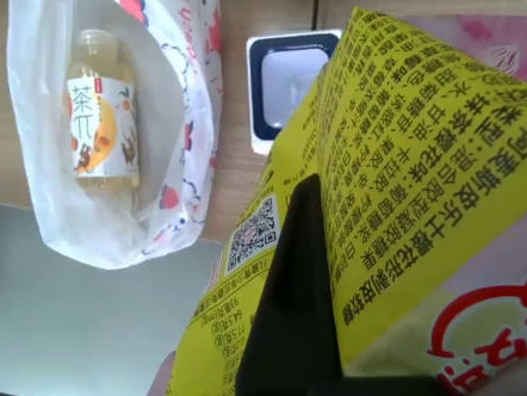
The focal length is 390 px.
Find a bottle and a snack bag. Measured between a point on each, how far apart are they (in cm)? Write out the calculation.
Bottle: at (100, 73), depth ≈ 42.6 cm
Snack bag: at (484, 227), depth ≈ 5.7 cm
Gap across the image ≈ 29.7 cm
Depth gap = 42.6 − 5.7 = 36.9 cm
Total distance = √(gap across the image² + depth gap²) = √(29.7² + 36.9²) = 47.4 cm
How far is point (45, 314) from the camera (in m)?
1.603
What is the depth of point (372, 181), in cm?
7.7
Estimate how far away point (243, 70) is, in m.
0.429
